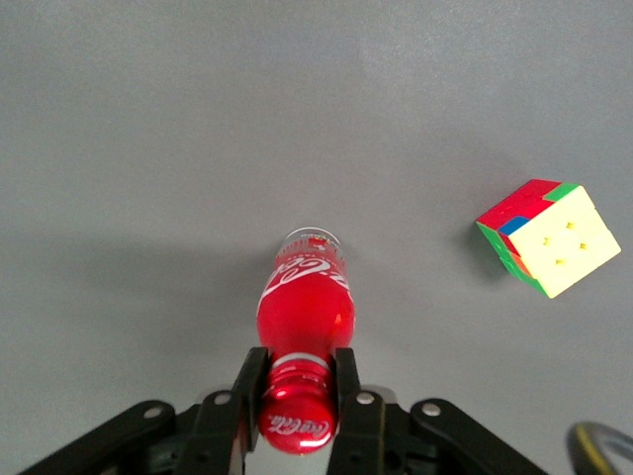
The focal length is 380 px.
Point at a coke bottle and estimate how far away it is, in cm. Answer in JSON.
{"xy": [307, 304], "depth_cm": 17.0}
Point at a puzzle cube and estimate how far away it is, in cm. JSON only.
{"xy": [550, 237], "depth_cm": 25.4}
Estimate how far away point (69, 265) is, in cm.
30.1
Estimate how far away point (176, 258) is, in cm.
30.3
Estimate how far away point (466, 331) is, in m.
0.328
